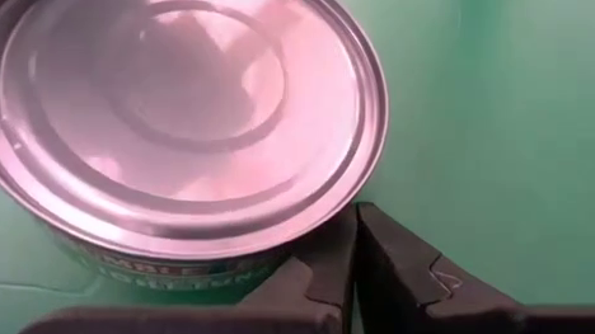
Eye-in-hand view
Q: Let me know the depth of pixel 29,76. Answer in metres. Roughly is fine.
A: Close to 0.09 m.
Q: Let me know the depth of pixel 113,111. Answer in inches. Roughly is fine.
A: Around 4 in.
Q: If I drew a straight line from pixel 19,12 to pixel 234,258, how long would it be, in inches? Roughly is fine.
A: Straight line: 3 in.
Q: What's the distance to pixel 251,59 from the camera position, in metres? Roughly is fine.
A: 0.10 m or so.
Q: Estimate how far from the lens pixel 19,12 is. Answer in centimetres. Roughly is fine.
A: Roughly 9 cm from the viewpoint.
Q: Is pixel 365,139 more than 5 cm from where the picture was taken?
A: Yes.
